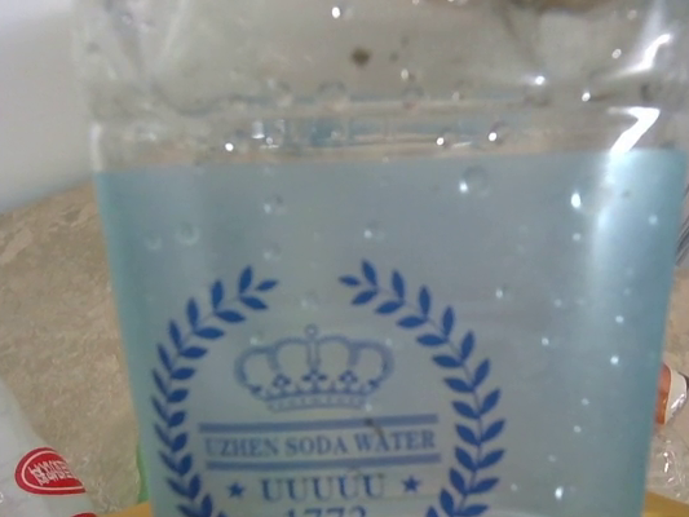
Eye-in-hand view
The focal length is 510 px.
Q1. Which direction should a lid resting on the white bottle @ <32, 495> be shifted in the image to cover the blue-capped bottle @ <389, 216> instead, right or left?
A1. right

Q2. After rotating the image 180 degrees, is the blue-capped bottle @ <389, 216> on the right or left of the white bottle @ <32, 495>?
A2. left

